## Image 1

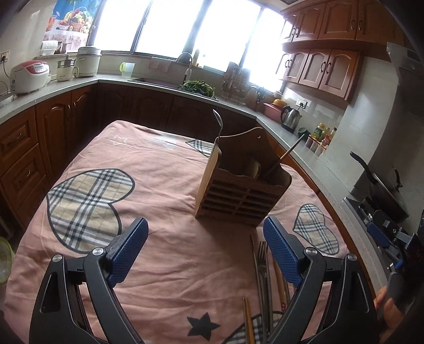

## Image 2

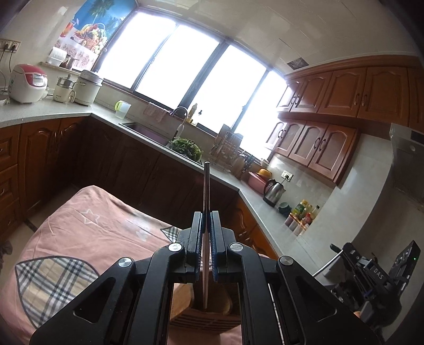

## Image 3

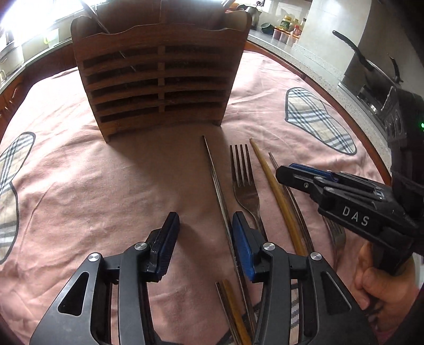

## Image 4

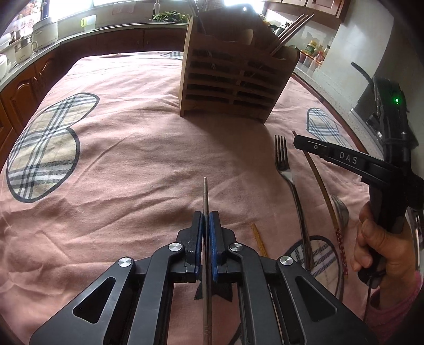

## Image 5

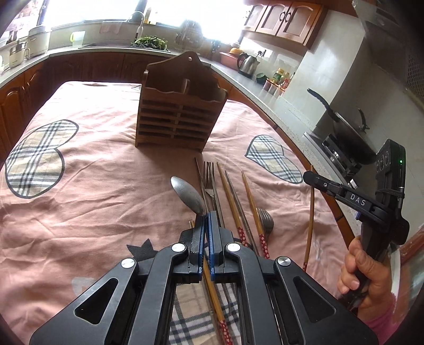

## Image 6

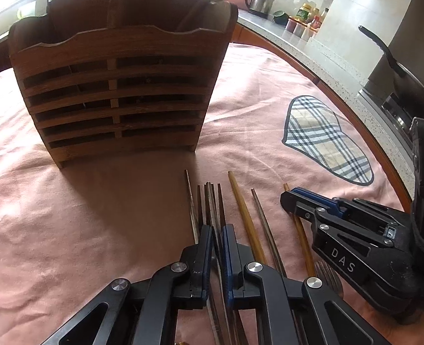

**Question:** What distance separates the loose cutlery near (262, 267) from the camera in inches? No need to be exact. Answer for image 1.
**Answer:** about 10 inches

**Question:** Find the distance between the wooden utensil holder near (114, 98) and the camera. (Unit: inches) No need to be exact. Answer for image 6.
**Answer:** about 4 inches

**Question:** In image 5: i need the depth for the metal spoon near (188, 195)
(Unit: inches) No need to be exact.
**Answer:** about 4 inches

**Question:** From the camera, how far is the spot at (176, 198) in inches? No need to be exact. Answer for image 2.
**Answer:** about 53 inches

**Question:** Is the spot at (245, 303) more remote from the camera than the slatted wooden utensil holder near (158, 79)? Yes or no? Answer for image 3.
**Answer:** no

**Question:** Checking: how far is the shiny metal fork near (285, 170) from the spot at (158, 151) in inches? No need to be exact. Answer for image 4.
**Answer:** about 6 inches

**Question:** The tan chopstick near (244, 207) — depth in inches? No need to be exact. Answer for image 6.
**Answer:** about 6 inches

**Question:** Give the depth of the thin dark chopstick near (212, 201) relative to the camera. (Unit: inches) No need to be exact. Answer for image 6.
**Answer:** about 6 inches

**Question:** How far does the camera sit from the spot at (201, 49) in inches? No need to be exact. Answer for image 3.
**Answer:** about 4 inches

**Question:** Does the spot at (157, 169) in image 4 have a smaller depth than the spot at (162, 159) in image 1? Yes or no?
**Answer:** yes

